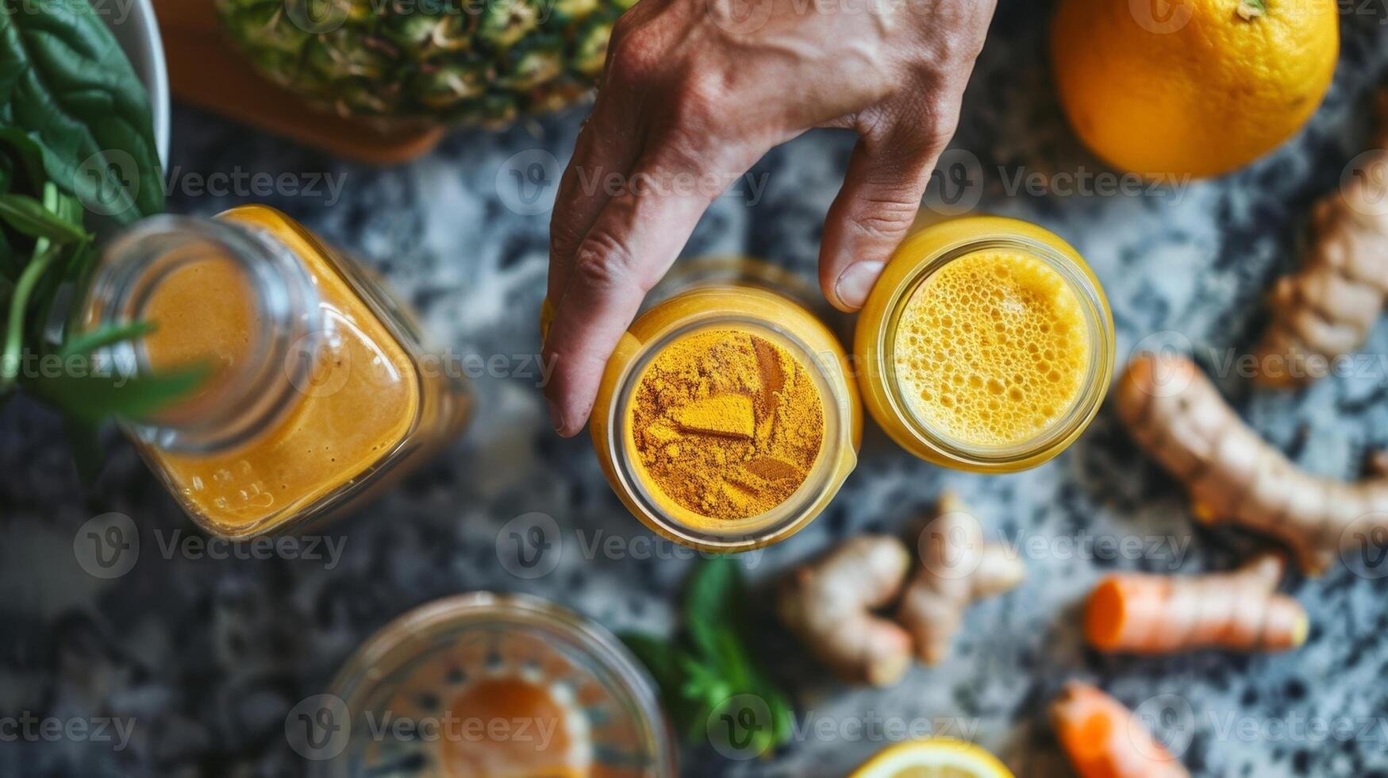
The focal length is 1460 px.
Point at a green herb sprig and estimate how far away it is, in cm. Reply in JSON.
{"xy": [717, 666], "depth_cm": 50.2}
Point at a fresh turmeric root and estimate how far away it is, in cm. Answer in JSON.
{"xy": [1195, 611], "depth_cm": 50.9}
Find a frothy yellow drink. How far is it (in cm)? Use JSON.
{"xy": [993, 349], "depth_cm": 42.8}
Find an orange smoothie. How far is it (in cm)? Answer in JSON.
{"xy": [321, 413], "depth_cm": 41.9}
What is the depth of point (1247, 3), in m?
0.434
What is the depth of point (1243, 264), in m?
0.521
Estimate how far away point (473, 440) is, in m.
0.520
